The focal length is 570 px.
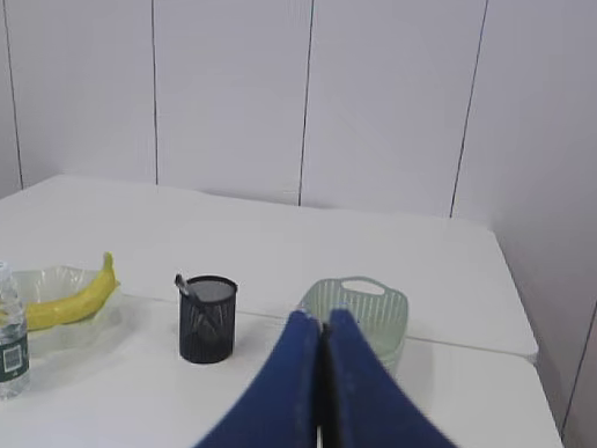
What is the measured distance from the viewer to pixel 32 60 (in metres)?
1.54

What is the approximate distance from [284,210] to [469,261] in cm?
48.9

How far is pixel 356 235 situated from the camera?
52.37 inches

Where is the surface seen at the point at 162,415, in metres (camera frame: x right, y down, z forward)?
(-0.169, 0.238, 0.729)

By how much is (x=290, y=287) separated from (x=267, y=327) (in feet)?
0.48

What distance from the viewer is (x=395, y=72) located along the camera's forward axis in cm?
134.3

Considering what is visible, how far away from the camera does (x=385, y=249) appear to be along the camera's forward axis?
125.8cm

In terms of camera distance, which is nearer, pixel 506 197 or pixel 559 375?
pixel 506 197

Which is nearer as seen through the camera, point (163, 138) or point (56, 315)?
point (56, 315)

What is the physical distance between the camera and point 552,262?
1.43m

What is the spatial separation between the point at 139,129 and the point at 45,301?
712 millimetres

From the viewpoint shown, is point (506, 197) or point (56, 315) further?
point (506, 197)

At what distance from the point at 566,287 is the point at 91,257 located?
1.14m

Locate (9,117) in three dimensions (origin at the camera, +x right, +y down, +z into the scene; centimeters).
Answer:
(-79.9, -29.6, 161.7)

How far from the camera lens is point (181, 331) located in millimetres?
841

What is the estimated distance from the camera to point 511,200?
4.576ft

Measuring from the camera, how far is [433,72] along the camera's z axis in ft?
4.34

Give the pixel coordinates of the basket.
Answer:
(358, 306)
